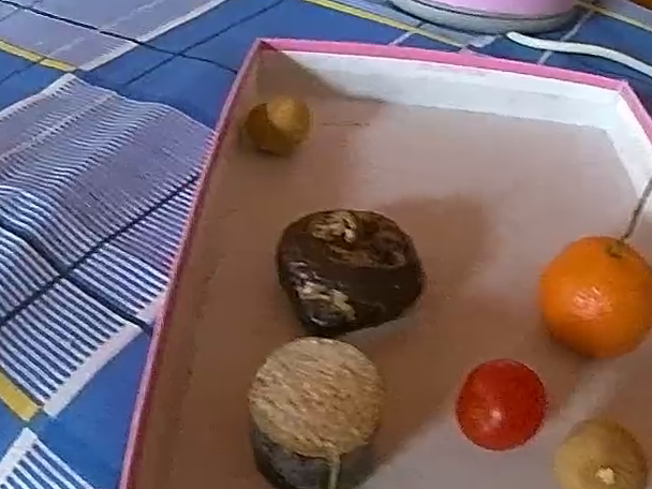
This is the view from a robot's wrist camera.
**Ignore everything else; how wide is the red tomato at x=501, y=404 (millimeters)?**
25 millimeters.

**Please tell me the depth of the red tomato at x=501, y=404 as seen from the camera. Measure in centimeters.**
17.7 centimeters.

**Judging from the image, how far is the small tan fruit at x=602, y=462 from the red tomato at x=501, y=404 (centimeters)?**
3.2 centimeters.

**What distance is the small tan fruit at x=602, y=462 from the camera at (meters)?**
0.166 meters.

